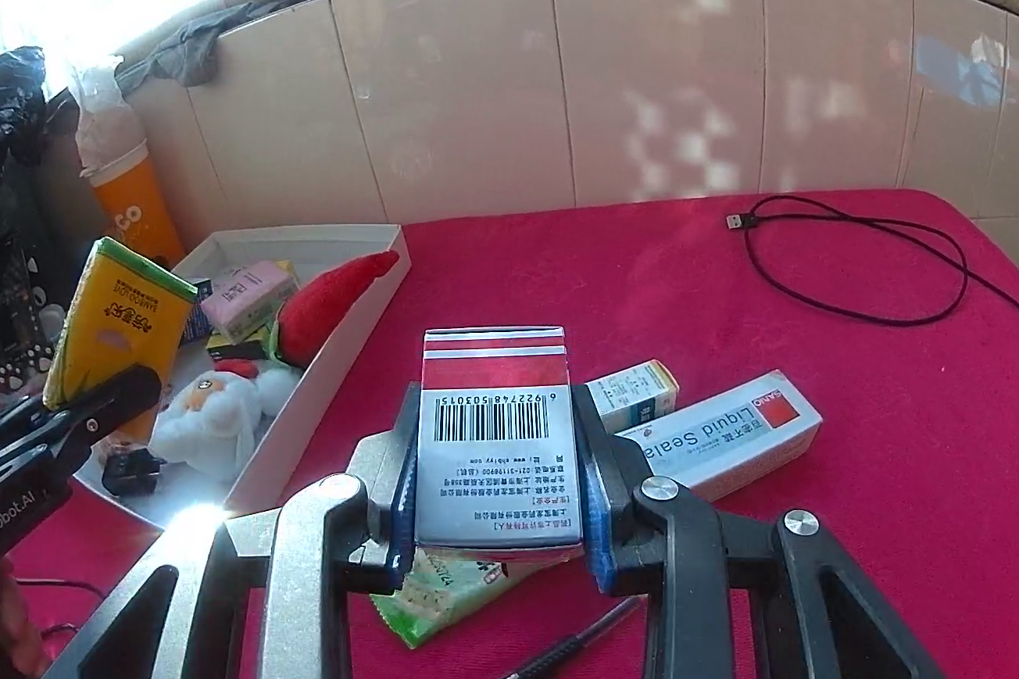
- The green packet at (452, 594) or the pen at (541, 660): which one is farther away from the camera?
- The green packet.
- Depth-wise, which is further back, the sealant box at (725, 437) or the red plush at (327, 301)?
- The red plush.
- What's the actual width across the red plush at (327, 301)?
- 33 mm.
